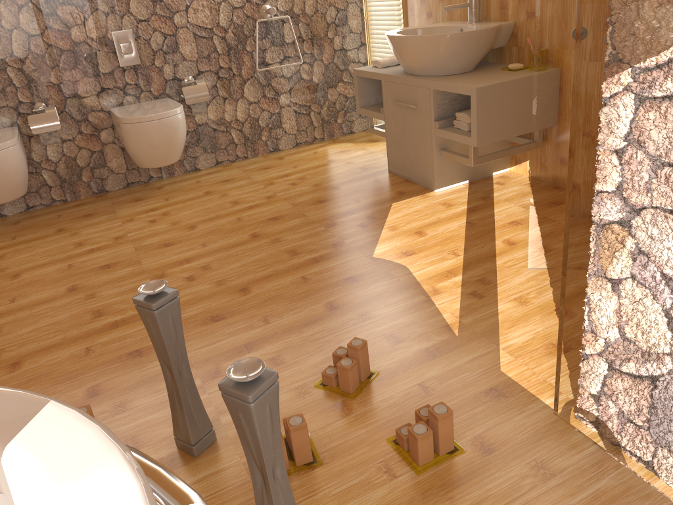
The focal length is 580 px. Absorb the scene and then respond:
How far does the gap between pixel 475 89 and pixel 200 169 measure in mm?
2054

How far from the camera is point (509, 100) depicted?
8.71 feet

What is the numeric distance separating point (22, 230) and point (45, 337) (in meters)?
1.37

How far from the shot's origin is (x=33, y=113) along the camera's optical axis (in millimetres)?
3368

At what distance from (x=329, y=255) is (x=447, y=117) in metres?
1.00

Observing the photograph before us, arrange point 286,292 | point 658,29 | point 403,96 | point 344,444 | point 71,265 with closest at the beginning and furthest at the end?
point 658,29, point 344,444, point 286,292, point 71,265, point 403,96

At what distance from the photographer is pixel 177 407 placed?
4.80 ft

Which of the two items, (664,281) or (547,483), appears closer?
(664,281)

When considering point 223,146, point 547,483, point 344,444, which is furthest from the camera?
point 223,146

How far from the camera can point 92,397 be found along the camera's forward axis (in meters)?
1.78

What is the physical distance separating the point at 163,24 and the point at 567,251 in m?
3.05

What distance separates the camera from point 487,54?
3.14 m

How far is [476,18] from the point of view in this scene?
3058 mm

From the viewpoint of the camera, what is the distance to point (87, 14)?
333 centimetres

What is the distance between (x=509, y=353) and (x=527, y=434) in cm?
34

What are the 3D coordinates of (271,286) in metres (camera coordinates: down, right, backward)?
(0.13, -0.26, -2.31)

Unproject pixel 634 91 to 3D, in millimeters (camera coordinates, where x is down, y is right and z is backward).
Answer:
(-285, 529, -1034)

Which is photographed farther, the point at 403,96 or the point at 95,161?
the point at 95,161

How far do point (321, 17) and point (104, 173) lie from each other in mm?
1766

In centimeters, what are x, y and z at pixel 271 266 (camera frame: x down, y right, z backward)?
(6, -28, -247)

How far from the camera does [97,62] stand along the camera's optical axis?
3430 millimetres

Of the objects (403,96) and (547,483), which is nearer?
(547,483)

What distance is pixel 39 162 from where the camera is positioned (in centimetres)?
347
